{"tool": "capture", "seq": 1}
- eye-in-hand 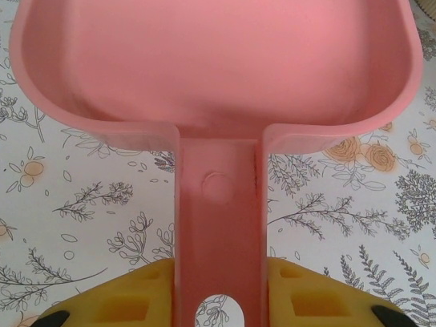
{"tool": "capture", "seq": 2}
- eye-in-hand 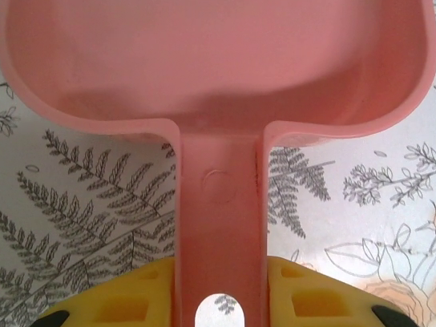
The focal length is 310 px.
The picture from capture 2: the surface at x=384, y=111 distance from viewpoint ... 99 millimetres.
